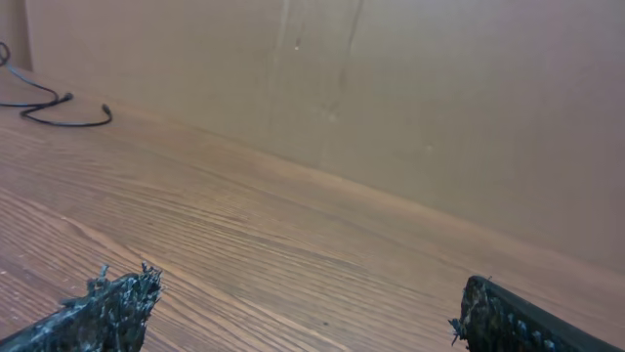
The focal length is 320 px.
What's the depth to the point at <484, 123> (cm)?
Around 53.9 centimeters.
What's the depth to the point at <602, 66> (cm)?
Around 46.3 centimeters.
What's the depth to the point at <187, 290> (cm)?
Around 31.6 centimeters.
What's the depth to the point at <234, 198> (cm)?
Around 49.1 centimeters.
What's the depth to the point at <513, 259> (cm)?
Around 50.2 centimeters.
What's the depth to the point at <589, 25> (cm)?
Around 45.2 centimeters.
what depth is the point at <437, 78> at
Use cm.
It's 54.0 centimeters away.
how far apart the point at <437, 78> and the point at <234, 198>
Use cm.
The distance is about 39.3 centimeters.
